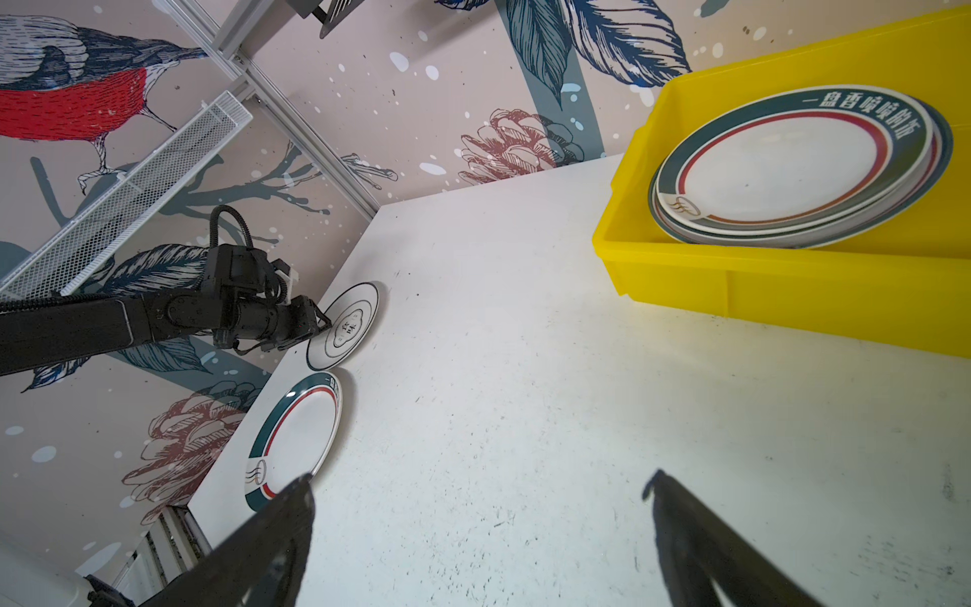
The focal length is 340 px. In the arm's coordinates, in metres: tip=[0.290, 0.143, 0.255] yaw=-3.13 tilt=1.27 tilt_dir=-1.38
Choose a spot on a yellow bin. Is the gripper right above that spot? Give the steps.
Yellow bin: at (885, 285)
Spot straight below the gripper: (646, 582)
Error right in the picture ≈ 0.188 m
Error up in the picture ≈ 0.112 m
Picture right, in the arm's axes = (cos(yaw), sin(yaw)) = (cos(-3.13), sin(-3.13)) = (-1.000, -0.012)
Picture up, in the arm's axes = (-sin(yaw), cos(yaw)) = (0.012, -1.000)
Move = error right × picture right + error up × picture up = 0.188 × (-1.000, -0.012) + 0.112 × (0.012, -1.000) = (-0.187, -0.114) m
Goal = tip + move = (0.290, 0.143) + (-0.187, -0.114) = (0.103, 0.029) m
Distance to move = √((-0.187)² + (-0.114)²) = 0.219 m
Lined up (within 0.02 m)? 0.219 ≥ 0.02, so no
